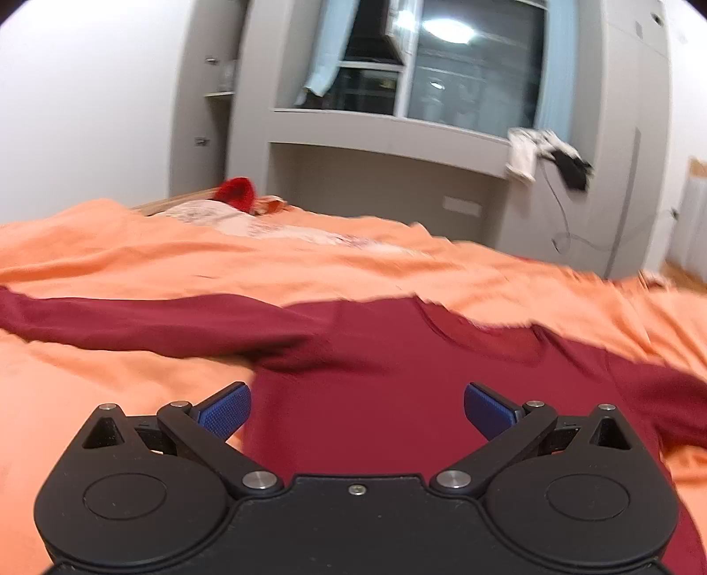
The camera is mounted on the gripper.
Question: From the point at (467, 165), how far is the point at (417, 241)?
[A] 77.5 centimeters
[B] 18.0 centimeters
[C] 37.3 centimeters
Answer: A

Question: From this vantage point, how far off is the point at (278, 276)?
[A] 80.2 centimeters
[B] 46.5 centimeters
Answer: B

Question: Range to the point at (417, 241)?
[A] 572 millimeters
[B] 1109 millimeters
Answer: B

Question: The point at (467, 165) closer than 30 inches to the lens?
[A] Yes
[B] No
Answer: B

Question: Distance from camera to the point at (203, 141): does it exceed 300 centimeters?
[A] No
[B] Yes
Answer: A

